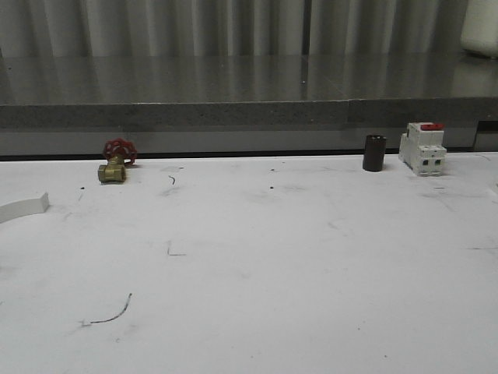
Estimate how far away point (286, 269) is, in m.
0.378
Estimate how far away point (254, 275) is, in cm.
37.2
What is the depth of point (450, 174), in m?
0.579
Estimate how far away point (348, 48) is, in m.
1.204
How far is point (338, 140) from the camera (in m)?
0.659
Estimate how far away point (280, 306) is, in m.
0.332
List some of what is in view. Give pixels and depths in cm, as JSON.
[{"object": "white half pipe clamp", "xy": [9, 211], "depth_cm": 46.9}, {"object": "grey stone countertop", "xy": [38, 93], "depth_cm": 128.2}, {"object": "brass valve red handwheel", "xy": [120, 154], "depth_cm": 60.2}, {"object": "white rice cooker appliance", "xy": [479, 33], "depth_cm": 101.3}, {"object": "dark brown cylinder coupling", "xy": [373, 154], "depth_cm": 57.8}]
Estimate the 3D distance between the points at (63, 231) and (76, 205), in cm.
6.6
